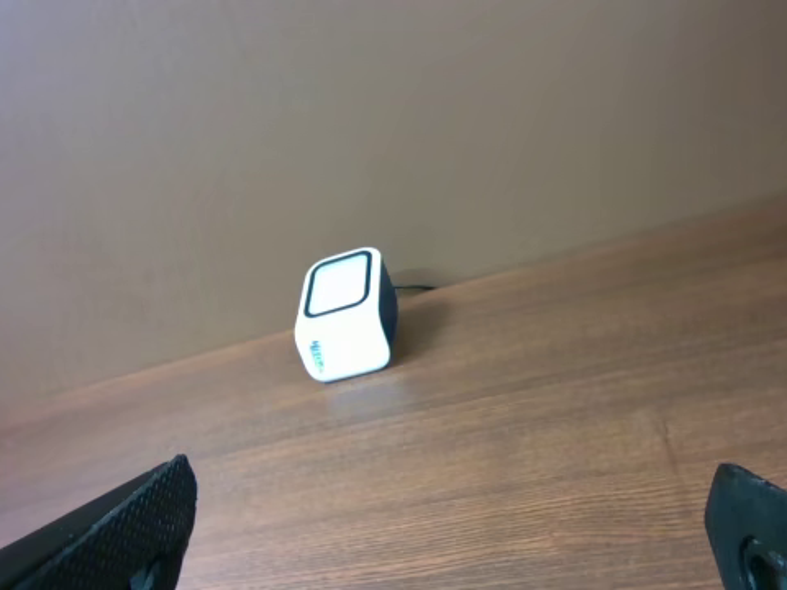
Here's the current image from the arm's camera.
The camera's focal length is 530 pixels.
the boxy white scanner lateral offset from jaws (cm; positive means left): 10
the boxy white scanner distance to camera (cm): 52
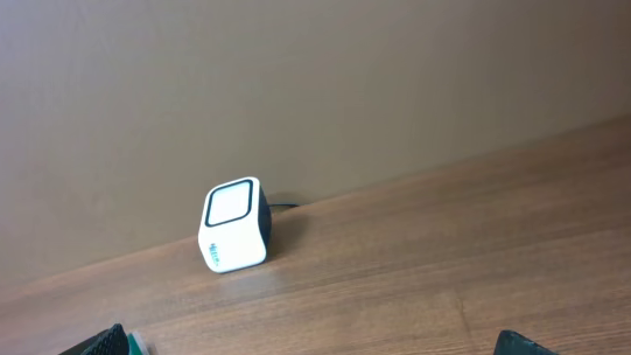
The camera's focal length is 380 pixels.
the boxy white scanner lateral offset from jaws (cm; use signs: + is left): 10
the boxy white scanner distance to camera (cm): 51
